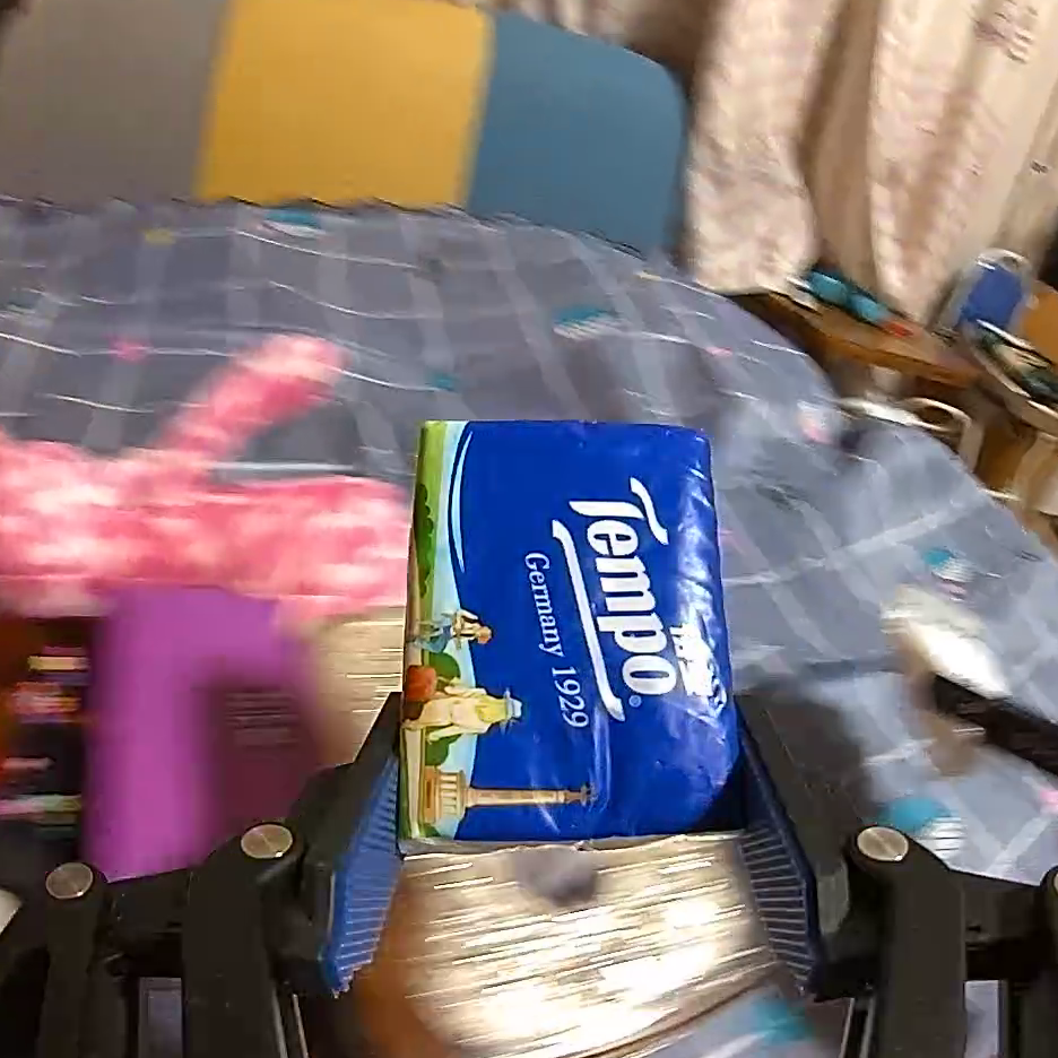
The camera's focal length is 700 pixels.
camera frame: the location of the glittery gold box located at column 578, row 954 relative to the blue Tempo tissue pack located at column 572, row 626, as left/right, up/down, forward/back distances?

0.002 meters right, then 0.103 meters down, then 0.062 meters forward

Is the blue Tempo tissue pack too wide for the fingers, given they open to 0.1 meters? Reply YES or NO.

NO

